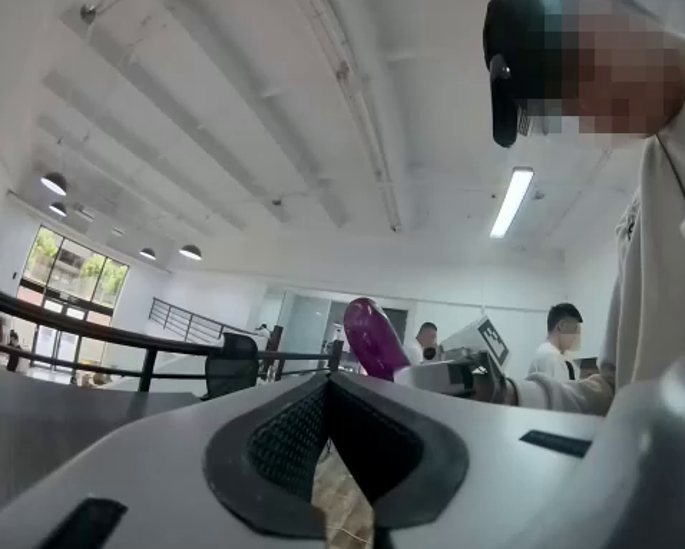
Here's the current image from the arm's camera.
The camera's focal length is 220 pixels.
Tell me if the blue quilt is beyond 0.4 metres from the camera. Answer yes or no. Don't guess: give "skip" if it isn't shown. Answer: skip
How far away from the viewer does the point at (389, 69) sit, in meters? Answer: 1.45 metres
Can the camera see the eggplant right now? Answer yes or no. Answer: Yes
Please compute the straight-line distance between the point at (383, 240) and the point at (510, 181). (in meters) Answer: 2.47 metres
